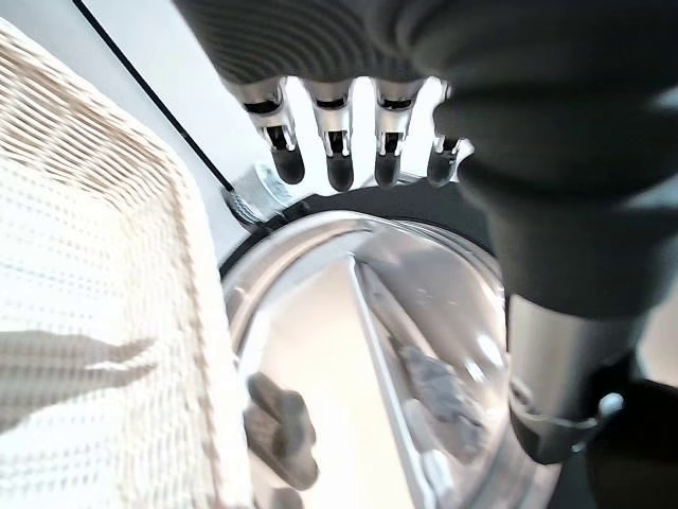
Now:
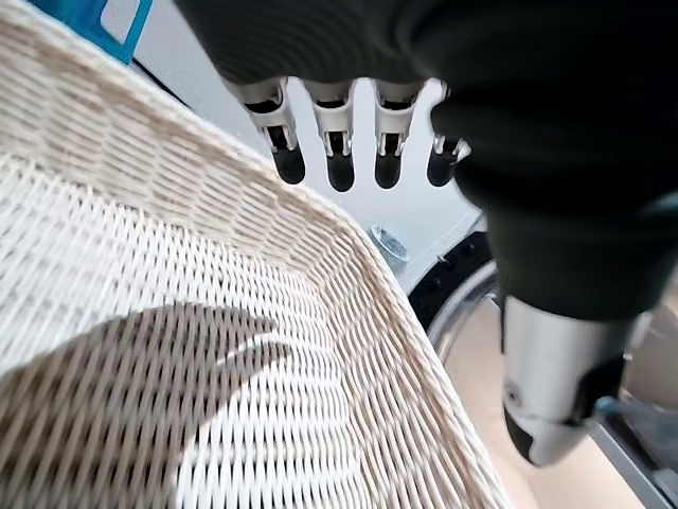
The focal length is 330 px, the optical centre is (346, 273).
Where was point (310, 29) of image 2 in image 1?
on the gripper
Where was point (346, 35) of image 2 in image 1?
on the gripper
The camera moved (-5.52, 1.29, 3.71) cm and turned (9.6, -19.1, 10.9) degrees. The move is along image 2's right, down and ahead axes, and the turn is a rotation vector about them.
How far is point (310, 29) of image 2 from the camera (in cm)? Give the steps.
Match in image 1: it moves with the camera, so can't triangulate
Estimated depth ≈ 6.3 cm
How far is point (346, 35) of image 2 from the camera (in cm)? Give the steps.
Match in image 1: it moves with the camera, so can't triangulate
Estimated depth ≈ 6.3 cm
